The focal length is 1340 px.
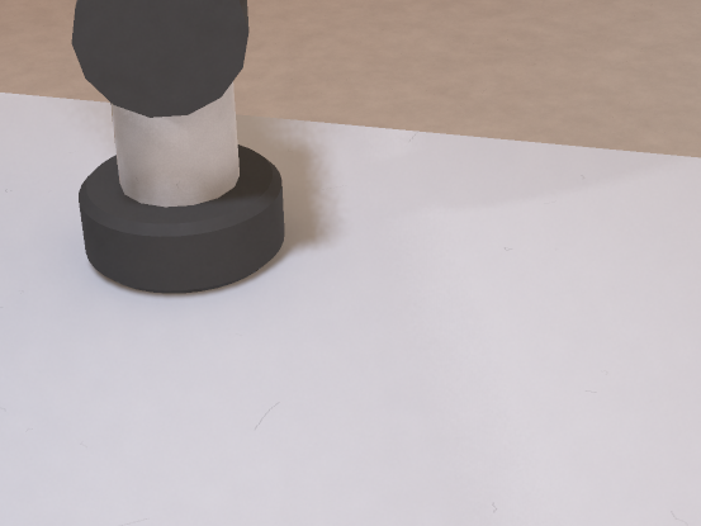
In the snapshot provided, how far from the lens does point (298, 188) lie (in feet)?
2.19

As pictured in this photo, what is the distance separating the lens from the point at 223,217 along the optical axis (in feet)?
1.88

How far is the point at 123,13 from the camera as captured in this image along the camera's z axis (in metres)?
0.52

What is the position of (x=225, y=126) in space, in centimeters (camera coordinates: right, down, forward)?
(-5.4, -5.9, 57.6)

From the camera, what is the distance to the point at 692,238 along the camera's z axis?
2.021 feet

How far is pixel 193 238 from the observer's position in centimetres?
56.7

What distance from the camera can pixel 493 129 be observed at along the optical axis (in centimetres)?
262.8

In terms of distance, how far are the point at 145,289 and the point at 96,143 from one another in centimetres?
16.2

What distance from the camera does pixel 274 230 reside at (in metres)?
0.60

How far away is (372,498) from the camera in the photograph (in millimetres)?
466

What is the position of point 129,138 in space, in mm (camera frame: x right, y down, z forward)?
(-95, -53, 569)

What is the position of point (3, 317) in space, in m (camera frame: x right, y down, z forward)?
(-0.149, 0.023, 0.570)

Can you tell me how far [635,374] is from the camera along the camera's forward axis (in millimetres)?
526
